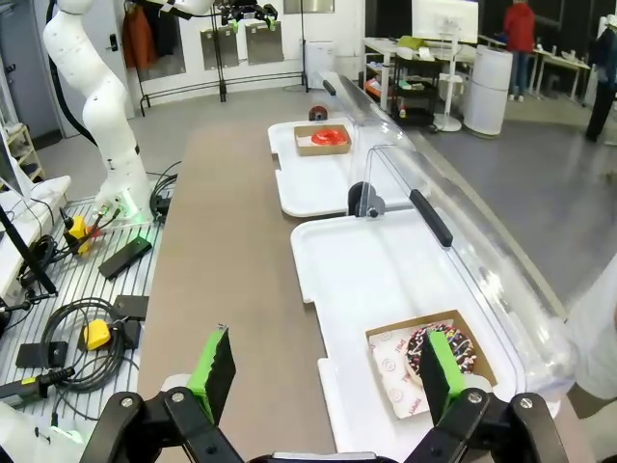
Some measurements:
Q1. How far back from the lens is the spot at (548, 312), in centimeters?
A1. 29.2cm.

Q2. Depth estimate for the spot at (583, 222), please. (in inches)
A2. 79.0in.

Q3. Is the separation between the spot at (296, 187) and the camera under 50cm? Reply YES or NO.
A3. NO.

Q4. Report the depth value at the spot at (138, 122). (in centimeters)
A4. 357.3cm.

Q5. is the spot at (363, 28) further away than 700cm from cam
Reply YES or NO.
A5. NO.

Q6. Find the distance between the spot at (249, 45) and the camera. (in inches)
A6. 148.1in.

